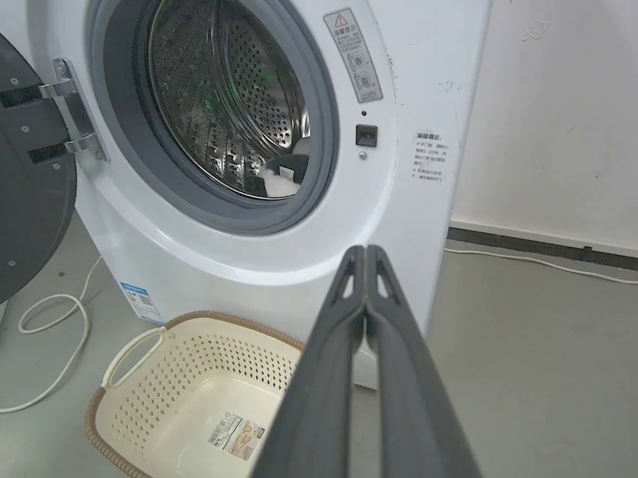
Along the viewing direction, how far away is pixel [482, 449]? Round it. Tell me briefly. Relative to the camera, pixel [482, 449] sits at a depth of 20 inches.
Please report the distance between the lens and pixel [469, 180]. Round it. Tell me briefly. Pixel [469, 180] appears at a camera distance of 32 inches.
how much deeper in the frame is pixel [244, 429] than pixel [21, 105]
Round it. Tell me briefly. From the viewpoint, pixel [244, 429] is farther than pixel [21, 105] by approximately 4 inches.
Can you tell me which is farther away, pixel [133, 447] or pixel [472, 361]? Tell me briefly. Of pixel [133, 447] and pixel [472, 361], the camera is farther from pixel [472, 361].
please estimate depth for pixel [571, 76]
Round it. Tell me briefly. From the viewpoint of this photo, pixel [571, 76] is 25 inches away.
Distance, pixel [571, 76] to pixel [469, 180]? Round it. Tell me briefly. The distance from pixel [571, 76] to pixel [469, 180] is 12 inches.
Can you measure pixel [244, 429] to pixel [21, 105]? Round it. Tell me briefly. The actual distance between pixel [244, 429] and pixel [21, 105] is close to 22 inches.
